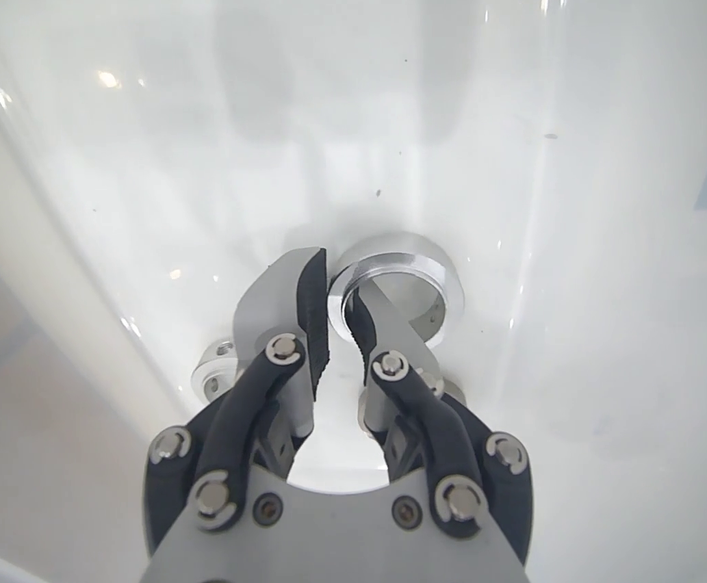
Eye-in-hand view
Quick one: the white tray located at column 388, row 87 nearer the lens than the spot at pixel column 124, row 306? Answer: yes
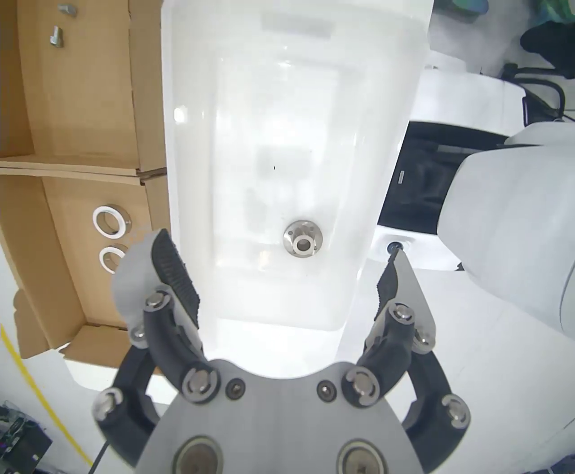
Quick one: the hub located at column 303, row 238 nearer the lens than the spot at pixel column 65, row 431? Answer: yes
